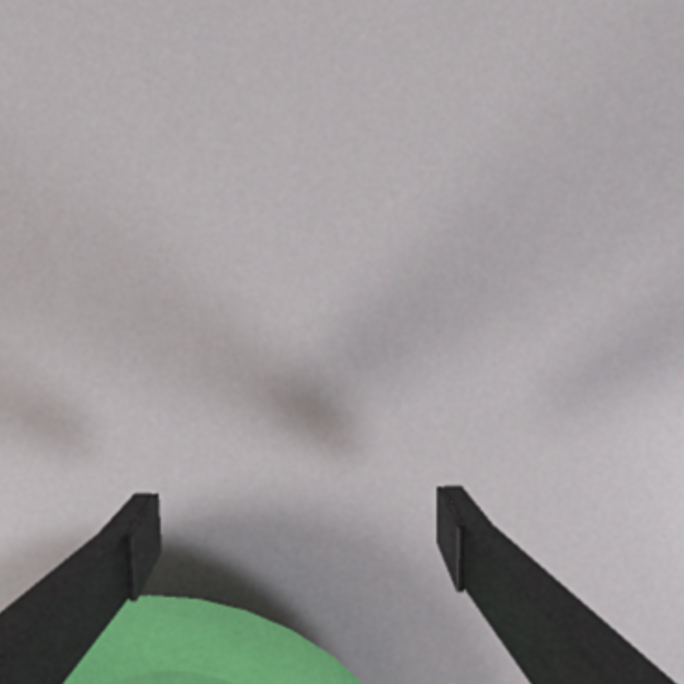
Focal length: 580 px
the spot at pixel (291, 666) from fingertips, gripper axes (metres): 0.00 left / 0.06 down / 0.01 forward
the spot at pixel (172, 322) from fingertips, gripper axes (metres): 0.04 left / 0.05 up / 0.03 forward
